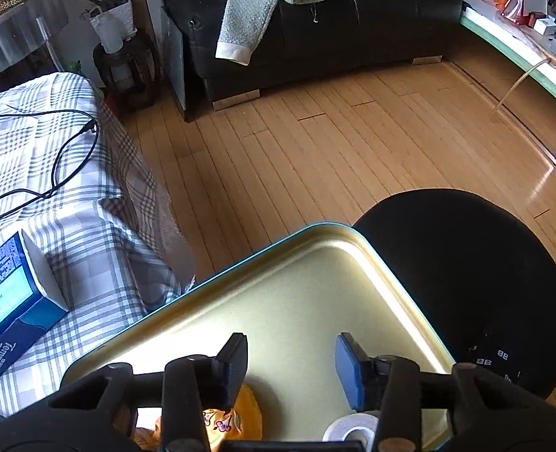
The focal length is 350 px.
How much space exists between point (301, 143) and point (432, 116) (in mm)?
456

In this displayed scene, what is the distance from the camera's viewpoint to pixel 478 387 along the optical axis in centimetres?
7.2

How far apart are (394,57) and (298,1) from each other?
483 millimetres

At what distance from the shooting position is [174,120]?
1.096m

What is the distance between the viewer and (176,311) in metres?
0.287

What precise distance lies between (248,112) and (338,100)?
29.3cm

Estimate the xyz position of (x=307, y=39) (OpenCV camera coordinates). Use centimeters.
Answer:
(8.3, -55.1, 96.1)

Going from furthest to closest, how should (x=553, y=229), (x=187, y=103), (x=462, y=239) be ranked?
(x=187, y=103), (x=553, y=229), (x=462, y=239)

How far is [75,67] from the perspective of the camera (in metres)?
0.976

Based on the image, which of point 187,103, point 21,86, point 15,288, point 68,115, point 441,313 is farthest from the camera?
point 187,103

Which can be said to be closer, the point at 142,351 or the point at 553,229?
the point at 142,351

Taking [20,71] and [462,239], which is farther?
[20,71]

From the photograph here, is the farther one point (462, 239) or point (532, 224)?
point (532, 224)

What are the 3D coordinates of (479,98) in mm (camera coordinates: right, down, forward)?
(738, -491, 1134)

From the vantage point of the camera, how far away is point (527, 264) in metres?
0.433

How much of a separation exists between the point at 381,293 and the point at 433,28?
3.964 feet

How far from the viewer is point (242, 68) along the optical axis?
0.978 m

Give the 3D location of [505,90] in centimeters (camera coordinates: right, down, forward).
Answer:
(88.1, -55.4, 114.1)

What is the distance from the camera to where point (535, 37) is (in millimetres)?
864

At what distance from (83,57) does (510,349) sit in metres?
1.335

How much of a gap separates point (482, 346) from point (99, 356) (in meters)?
0.406

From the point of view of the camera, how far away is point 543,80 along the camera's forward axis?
85.6 cm

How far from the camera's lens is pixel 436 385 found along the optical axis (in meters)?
0.079
